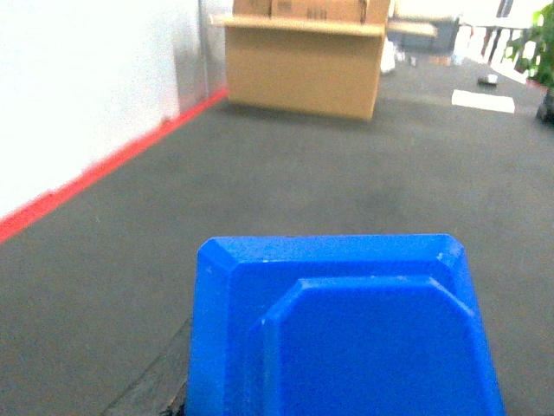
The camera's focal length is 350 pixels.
Question: Estimate the distance between the camera and the white wall at column 79, row 87. Measure in centimeters. Reply in plain English.
Answer: Roughly 65.8 cm.

Question: Camera-to-point column 38, row 250 range, in centimeters? Reply in plain English.
Answer: It's roughly 49.4 cm from the lens.

Question: Give the depth of point column 191, row 146 relative to the camera. Measure in centimeters. Reply in plain English.
Answer: I'd estimate 83.9 cm.

Question: How much farther away does point column 80, row 98 sit than point column 15, row 109, in centimeters? Reply in plain English.
Answer: 12.2 cm behind.

Question: What's the distance to point column 241, row 188 from the camera position, in centimeters? Reply in plain English.
Answer: About 67.5 cm.

Question: nearer the camera? point column 475, row 182 or point column 47, row 268
Reply in plain English.
Answer: Point column 47, row 268, I think.

Question: what is distance between the white wall at column 79, row 87 and point column 475, row 182
Measure in centimeters. Reply in plain English.
Answer: 82.0 cm or so.

